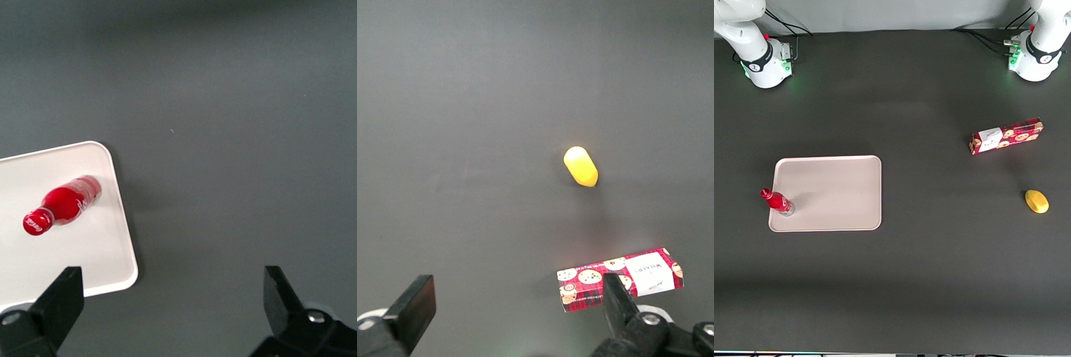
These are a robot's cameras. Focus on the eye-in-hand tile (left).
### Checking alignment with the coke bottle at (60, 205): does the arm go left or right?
To reach the coke bottle at (60, 205), the hand has to go left.

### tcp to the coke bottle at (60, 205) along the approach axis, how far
Moving straight along its axis, the tool tip reaches the level of the coke bottle at (60, 205) after 9.1in.

